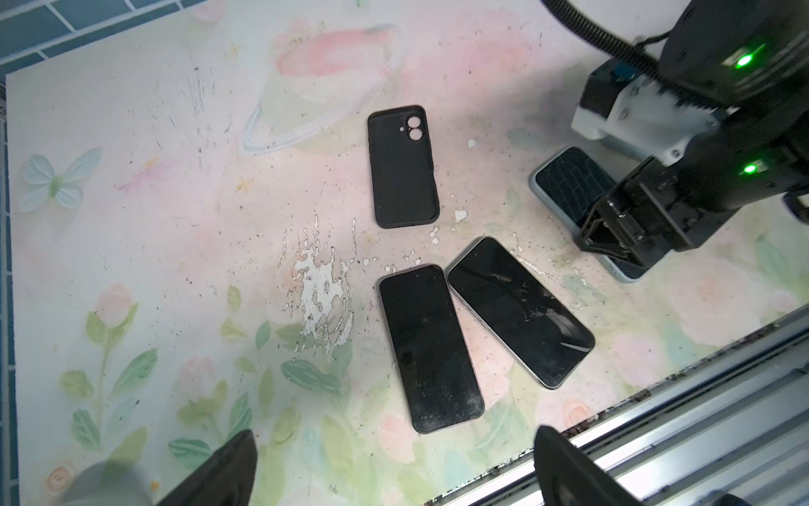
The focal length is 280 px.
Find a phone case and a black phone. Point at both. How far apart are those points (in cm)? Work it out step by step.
Phone case: at (405, 192), depth: about 33.4 cm
Black phone: at (569, 183), depth: about 32.2 cm
Offset in the image plane: about 18.6 cm
Depth offset = 33.4 - 32.2 = 1.2 cm
Total distance = sqrt(offset in the image plane^2 + depth offset^2) = sqrt(18.6^2 + 1.2^2) = 18.6 cm
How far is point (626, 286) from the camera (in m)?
0.298
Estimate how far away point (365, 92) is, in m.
0.382
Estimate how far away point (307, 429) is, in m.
0.277
